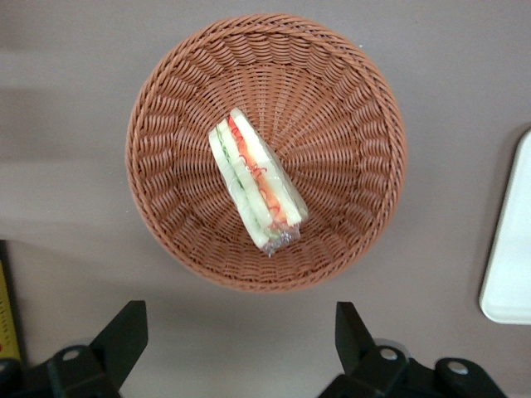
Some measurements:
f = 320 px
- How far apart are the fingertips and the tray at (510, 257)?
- Something like 16.2 inches.
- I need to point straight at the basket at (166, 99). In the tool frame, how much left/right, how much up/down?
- Move the gripper 3.7 inches left and 5.1 inches up.
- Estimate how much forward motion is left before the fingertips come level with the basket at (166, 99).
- I'd say 7.8 inches.
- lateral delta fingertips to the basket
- 3.7 inches left, roughly.
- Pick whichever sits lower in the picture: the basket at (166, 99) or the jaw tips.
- In the picture, the jaw tips appear lower than the basket at (166, 99).
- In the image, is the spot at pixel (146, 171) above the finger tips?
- Yes.
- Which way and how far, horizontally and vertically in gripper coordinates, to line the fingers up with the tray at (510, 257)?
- The in-plane displacement from the gripper axis to the tray at (510, 257) amounts to 12.9 inches right and 2.3 inches down.
